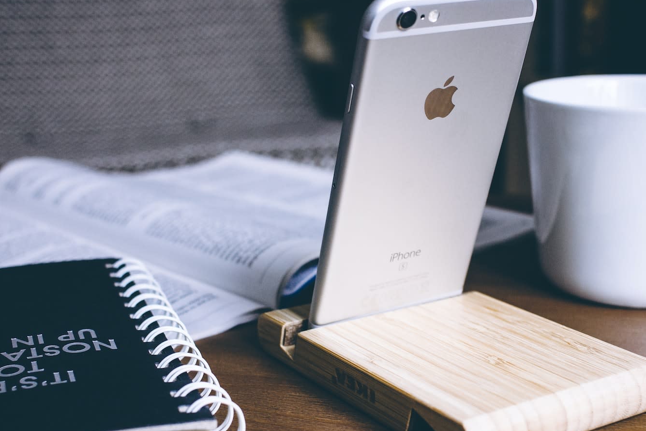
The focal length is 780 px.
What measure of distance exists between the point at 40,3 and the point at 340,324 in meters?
1.29

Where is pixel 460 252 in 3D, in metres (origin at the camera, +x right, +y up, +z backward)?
(0.08, -0.02, -0.44)

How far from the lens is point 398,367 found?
1.13 ft

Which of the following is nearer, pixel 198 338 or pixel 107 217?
pixel 198 338

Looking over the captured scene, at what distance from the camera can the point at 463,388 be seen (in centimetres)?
32

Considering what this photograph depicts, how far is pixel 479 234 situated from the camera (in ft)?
2.03

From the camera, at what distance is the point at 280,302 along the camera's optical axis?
0.47m

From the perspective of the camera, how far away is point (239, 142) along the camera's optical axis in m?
1.29

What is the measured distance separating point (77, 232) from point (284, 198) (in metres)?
0.18

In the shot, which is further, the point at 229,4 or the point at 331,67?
the point at 331,67

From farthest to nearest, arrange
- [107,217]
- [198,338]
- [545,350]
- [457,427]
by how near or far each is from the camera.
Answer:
[107,217]
[198,338]
[545,350]
[457,427]

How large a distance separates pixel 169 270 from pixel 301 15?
3.87ft

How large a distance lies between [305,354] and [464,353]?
8 cm

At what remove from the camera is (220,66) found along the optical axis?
1.60m

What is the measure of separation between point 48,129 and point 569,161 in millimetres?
1229

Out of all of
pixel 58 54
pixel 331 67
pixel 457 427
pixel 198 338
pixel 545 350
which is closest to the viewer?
pixel 457 427

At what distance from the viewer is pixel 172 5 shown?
1.57 metres

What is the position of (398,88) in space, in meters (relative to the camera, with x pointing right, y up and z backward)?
(0.03, 0.06, -0.35)

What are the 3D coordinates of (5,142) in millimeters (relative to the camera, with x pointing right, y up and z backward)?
(-578, 133, -1427)

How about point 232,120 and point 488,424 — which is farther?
point 232,120

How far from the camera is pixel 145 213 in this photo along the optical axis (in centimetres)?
62

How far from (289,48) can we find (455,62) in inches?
52.3

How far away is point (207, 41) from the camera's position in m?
1.59
